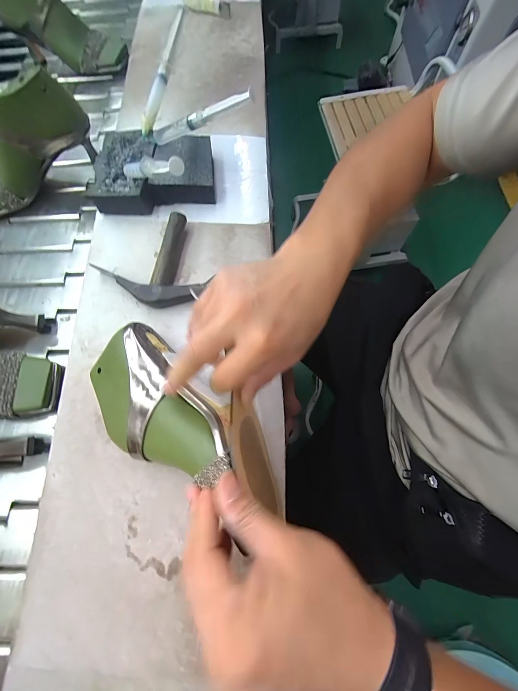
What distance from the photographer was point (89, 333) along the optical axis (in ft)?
1.135

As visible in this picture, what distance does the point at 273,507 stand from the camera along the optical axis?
242 millimetres

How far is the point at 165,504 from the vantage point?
278 mm

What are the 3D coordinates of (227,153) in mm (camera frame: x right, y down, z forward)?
(-49, -297, 433)

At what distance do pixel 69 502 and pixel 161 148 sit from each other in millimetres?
459

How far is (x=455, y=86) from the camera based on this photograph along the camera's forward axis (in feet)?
0.847

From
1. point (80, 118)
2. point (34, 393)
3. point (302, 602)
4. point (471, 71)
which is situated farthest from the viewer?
point (80, 118)

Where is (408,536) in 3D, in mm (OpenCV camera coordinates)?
(218, 278, 409)

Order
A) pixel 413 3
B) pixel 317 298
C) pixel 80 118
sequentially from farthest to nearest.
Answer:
pixel 413 3 → pixel 80 118 → pixel 317 298

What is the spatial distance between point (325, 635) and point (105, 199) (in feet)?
1.575

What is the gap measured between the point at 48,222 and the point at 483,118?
609mm

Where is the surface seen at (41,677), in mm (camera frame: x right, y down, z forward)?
(-185, 283, 239)

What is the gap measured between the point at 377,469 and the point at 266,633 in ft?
1.311

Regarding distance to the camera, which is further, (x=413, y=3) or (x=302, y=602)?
(x=413, y=3)

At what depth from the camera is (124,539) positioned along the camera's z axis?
0.890 feet

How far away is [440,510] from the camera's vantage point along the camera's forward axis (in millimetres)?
313

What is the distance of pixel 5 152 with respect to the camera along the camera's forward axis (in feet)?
1.404

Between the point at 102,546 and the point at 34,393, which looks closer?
the point at 102,546

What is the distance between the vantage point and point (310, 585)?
0.511ft

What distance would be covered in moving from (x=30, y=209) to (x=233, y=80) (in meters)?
0.428

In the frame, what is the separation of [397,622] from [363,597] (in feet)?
0.076

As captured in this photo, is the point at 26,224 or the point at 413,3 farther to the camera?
the point at 413,3

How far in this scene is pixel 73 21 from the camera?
55.8cm
